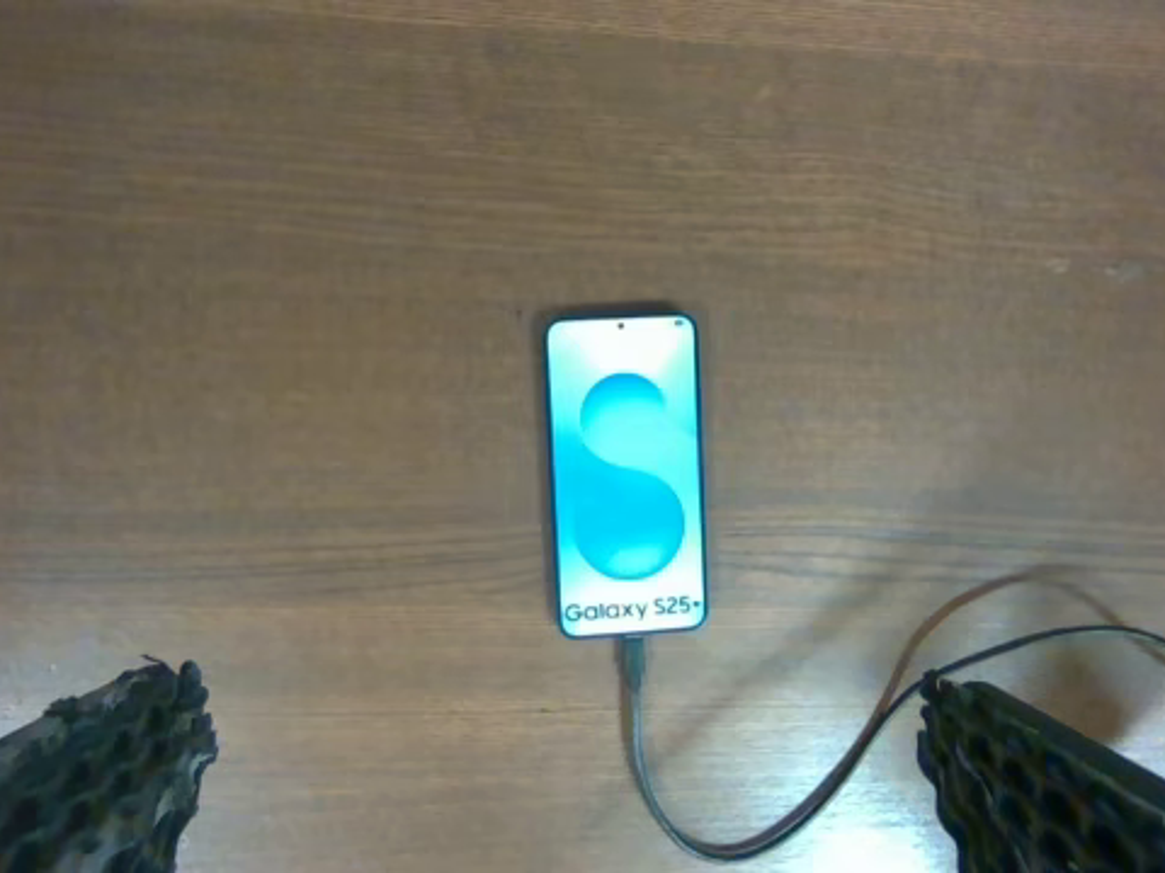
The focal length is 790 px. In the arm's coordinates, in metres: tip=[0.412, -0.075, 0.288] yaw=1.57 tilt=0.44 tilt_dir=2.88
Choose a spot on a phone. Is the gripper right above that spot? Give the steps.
Phone: at (624, 447)
Where the gripper would land: (508, 484)
Gap right in the image ~ 0.056 m
Gap up in the image ~ 0.019 m
Image right, in the arm's axes = (cos(yaw), sin(yaw)) = (cos(1.57), sin(1.57)) = (0.001, 1.000)
Image up, in the arm's axes = (-sin(yaw), cos(yaw)) = (-1.000, 0.001)
Move = gap right * image right + gap up * image up = 0.056 * (0.001, 1.000) + 0.019 * (-1.000, 0.001) = (-0.019, 0.056) m
New position = tip + move = (0.412, -0.075) + (-0.019, 0.056) = (0.393, -0.019) m
Length of the move = sqrt((-0.019)**2 + 0.056**2) = 0.059 m
Lined up (within 0.02 m)? 0.059 >= 0.02, so no
